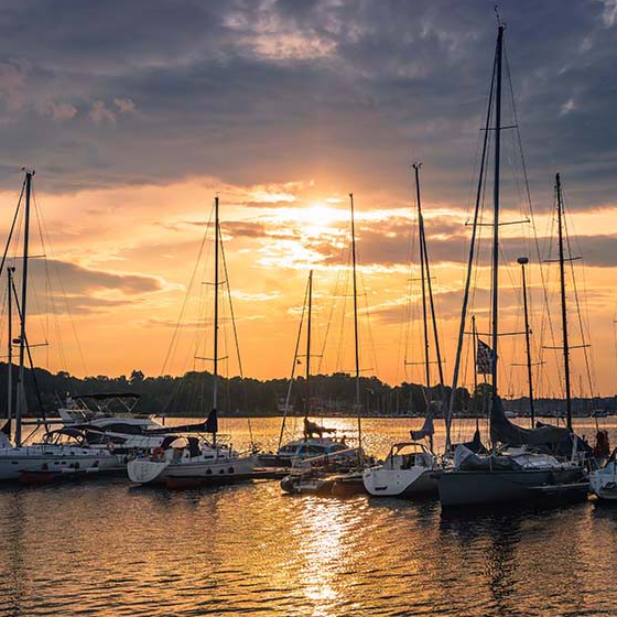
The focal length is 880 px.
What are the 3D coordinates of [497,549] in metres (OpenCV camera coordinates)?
(7.10, 9.05, 33.23)

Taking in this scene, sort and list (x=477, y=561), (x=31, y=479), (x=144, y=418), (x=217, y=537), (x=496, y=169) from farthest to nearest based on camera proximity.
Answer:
(x=144, y=418) > (x=31, y=479) > (x=496, y=169) > (x=217, y=537) > (x=477, y=561)

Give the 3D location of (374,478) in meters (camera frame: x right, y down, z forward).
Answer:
(3.54, 9.20, 47.72)

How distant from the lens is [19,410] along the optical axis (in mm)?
62051

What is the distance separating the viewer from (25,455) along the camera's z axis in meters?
59.4

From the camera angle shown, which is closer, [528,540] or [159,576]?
[159,576]

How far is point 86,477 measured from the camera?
61891 millimetres

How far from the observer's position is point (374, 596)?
25800mm

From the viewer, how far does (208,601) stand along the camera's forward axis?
82.4 feet

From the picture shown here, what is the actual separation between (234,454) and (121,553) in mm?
28652

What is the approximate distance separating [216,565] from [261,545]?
14.5 feet

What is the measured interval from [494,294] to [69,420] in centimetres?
4452

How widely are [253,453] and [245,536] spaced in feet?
89.8

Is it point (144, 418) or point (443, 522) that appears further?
point (144, 418)

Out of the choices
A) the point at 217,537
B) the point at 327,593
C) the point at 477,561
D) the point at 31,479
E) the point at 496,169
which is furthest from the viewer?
the point at 31,479

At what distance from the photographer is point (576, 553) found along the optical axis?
107 ft

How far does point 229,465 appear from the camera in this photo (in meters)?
58.5

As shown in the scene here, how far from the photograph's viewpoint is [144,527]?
3965 cm

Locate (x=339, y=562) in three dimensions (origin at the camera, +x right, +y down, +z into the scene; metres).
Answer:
(1.10, 8.94, 31.08)

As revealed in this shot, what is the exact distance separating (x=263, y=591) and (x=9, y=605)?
723 cm

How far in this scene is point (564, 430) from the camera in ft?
160

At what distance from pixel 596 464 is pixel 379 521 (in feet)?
59.3

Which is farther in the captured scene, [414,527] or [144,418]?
[144,418]
